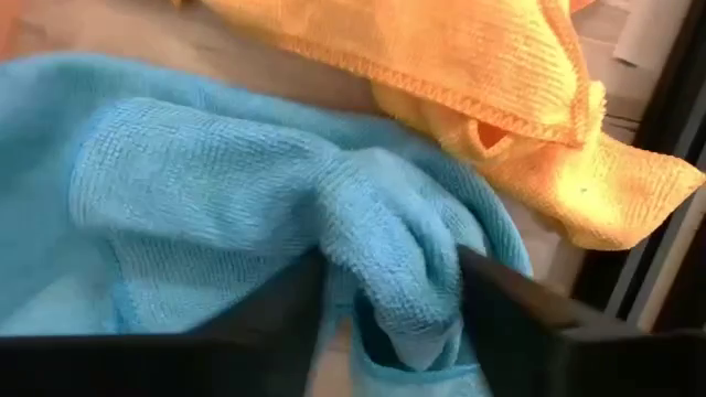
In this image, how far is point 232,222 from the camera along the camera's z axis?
0.106m

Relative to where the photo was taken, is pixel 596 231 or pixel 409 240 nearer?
pixel 409 240

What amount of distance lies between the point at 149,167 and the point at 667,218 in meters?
0.222

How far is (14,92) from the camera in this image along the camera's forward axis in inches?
4.11

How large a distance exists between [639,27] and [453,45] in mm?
111

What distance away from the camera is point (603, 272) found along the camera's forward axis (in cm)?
17.7

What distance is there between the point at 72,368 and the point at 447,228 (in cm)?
9.3

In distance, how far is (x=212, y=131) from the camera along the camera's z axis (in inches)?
4.19

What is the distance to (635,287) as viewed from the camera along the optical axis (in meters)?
0.177

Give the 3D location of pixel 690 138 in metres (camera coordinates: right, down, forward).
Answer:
(0.149, -0.028, 0.160)

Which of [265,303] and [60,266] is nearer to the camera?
[265,303]

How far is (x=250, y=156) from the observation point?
10.7 cm

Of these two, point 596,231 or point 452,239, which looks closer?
point 452,239

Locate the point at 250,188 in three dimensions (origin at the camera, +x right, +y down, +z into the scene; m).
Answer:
(-0.032, -0.003, 0.107)

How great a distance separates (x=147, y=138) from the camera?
4.11 inches

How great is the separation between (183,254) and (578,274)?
17.9 centimetres

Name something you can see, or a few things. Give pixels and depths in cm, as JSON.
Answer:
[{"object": "orange towel", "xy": [463, 66], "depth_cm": 11.6}]

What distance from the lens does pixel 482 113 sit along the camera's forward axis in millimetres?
117
